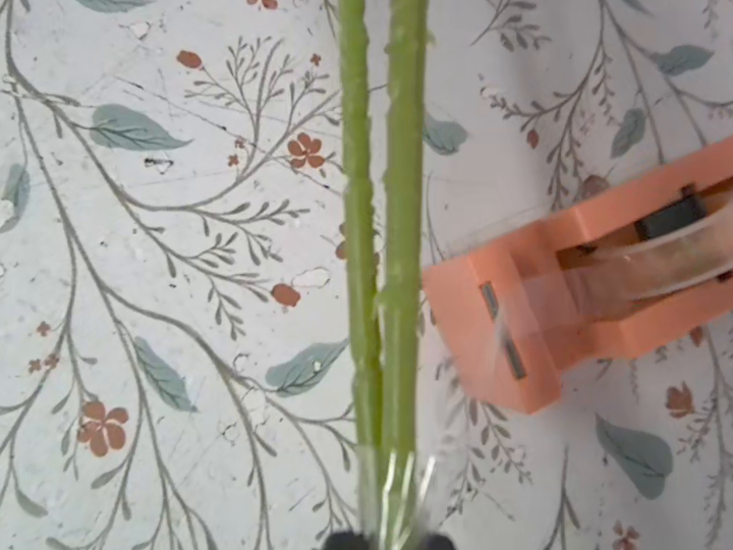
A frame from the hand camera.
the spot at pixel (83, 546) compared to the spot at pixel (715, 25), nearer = The spot at pixel (83, 546)
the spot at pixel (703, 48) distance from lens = 0.270 m
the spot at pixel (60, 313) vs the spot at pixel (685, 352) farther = The spot at pixel (685, 352)
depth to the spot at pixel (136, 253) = 0.229 m
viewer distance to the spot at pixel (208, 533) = 0.227 m
